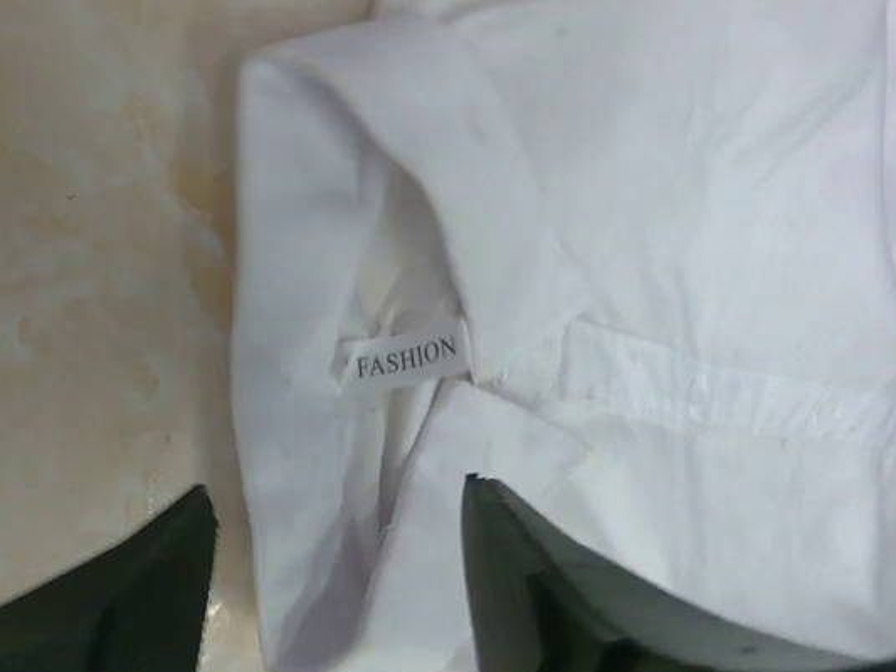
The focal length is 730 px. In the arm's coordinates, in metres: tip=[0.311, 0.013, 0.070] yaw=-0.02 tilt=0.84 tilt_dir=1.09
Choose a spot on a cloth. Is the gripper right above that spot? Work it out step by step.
Cloth: at (708, 192)
Going straight down, the gripper lands at: (258, 449)
Gap right in the image ≈ 0.165 m
Gap up in the image ≈ 0.078 m
Image right, in the arm's axes = (cos(yaw), sin(yaw)) = (cos(-0.02), sin(-0.02)) = (1.000, -0.020)
Image up, in the arm's axes = (-sin(yaw), cos(yaw)) = (0.020, 1.000)
Move = gap right × image right + gap up × image up = 0.165 × (1.000, -0.020) + 0.078 × (0.020, 1.000) = (0.167, 0.075) m
New position = tip + move = (0.311, 0.013) + (0.167, 0.075) = (0.478, 0.088) m
Distance to move = √(0.167² + 0.075²) = 0.183 m
Lined up (within 0.02 m)? 0.183 ≥ 0.02, so no
